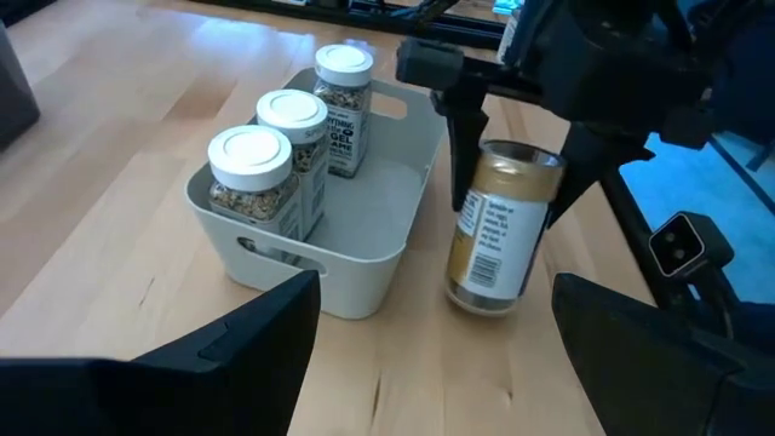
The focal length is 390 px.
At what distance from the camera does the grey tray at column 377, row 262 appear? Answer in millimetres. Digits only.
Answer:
219
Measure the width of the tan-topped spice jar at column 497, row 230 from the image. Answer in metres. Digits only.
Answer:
0.052
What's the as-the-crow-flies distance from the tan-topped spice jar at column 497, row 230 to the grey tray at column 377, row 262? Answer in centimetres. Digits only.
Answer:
7.6
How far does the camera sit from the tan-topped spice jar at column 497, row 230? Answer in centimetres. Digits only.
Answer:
23.6
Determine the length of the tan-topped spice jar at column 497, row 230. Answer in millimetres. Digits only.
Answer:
114
